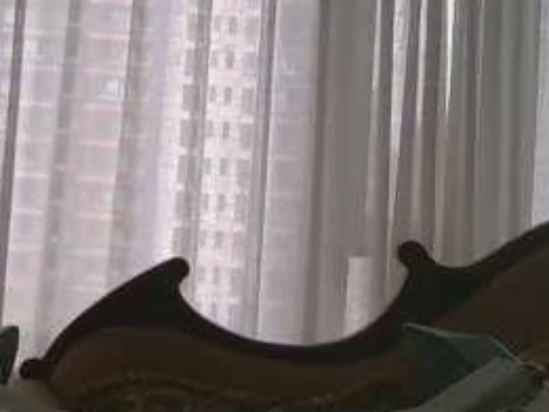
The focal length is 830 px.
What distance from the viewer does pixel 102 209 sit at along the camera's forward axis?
249.3cm

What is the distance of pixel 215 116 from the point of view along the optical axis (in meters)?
2.534

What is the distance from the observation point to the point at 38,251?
2.472 m

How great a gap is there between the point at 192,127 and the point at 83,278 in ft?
1.866

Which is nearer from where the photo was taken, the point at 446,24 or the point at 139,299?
the point at 139,299

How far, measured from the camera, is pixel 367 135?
2598 mm

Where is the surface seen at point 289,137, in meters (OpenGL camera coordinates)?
(0.041, 0.213, -2.564)

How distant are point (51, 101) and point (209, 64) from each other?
498mm

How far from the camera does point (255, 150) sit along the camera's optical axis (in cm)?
255.0

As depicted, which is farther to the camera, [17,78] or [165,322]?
[17,78]

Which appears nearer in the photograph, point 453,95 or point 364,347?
point 364,347

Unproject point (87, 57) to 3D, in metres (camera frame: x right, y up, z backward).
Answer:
(-0.574, 0.457, -2.481)

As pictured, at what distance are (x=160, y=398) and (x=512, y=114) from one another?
60.42 inches

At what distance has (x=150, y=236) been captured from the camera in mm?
2513

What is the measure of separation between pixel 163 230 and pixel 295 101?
565 millimetres

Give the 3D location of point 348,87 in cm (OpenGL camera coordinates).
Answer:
(22.2, 37.0, -258.9)

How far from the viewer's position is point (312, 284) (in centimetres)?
257.6

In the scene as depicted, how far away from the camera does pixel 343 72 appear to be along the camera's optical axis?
8.486 ft

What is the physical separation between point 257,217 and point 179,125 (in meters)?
0.369

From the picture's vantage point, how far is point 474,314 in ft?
6.544

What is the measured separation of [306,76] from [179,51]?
0.396 meters
